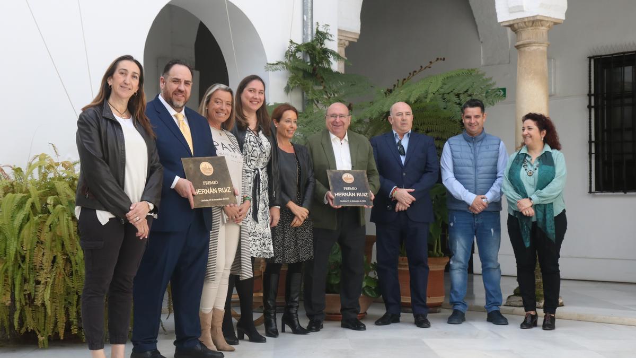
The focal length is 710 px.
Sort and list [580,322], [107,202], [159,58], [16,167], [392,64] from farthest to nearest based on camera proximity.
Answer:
[392,64]
[159,58]
[580,322]
[16,167]
[107,202]

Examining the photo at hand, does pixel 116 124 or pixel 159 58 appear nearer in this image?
pixel 116 124

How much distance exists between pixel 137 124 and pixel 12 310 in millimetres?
1683

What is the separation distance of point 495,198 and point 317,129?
1673 mm

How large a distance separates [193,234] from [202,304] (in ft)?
1.73

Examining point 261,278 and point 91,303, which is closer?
point 91,303

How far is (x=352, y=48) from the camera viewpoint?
441 inches

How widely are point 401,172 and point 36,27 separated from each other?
3.04 meters

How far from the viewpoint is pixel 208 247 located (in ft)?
14.4

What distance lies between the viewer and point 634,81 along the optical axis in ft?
29.0

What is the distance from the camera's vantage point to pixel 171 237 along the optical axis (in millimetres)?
4148

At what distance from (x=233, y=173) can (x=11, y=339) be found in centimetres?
188

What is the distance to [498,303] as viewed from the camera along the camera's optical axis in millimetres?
6035

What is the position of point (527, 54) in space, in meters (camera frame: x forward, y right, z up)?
(6.81, 2.00, 1.19)

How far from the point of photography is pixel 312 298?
5512 millimetres

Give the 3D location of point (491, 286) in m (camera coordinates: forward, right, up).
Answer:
(6.04, 1.47, -0.91)

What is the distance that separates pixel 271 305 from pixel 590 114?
5714 mm

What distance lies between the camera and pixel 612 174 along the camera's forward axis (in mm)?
9031

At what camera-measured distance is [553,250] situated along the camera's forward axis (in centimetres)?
566

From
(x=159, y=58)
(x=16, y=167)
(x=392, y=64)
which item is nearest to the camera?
(x=16, y=167)

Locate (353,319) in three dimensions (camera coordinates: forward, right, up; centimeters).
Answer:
(564, 28, -111)

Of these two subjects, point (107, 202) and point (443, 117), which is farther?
point (443, 117)

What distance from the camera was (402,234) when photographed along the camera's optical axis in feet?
19.6
